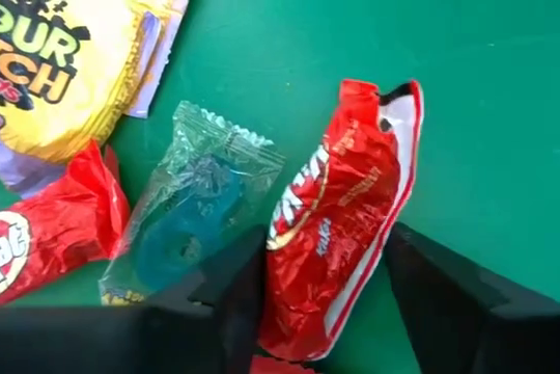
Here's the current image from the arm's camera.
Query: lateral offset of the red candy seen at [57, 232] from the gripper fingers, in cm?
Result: left by 7.7 centimetres
